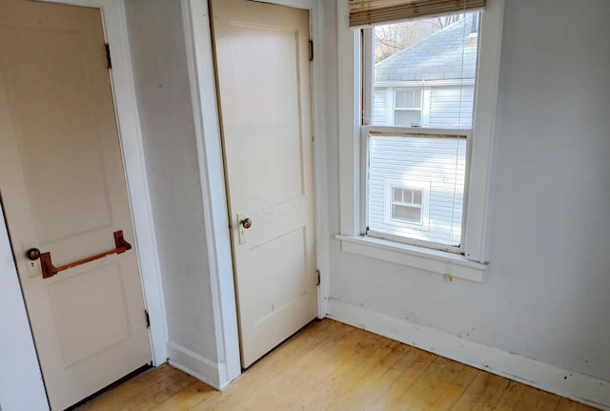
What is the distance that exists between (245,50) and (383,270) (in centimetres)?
151

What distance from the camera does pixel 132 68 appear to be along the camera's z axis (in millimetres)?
2213

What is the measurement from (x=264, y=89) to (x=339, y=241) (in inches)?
43.5

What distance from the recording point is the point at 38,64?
74.7 inches

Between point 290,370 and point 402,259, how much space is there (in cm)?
91

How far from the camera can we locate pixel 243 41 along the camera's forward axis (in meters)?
2.17

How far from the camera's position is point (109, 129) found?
217 cm

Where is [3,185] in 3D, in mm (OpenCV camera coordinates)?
(-1273, -84, 1853)

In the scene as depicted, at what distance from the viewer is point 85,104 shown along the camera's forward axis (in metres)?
2.07

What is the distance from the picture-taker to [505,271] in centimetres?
226

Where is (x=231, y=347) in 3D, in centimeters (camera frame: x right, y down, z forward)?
(-40, 77, 239)

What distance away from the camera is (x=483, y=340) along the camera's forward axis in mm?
2420

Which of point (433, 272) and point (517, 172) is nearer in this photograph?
point (517, 172)

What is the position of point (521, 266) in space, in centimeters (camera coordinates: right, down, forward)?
(109, 31, 221)

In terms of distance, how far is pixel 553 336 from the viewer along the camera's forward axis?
2.19 metres

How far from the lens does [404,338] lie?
8.92 feet

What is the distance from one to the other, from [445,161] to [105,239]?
182 cm

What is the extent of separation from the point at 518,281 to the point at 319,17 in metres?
1.82

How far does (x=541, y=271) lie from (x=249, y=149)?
1.59 m
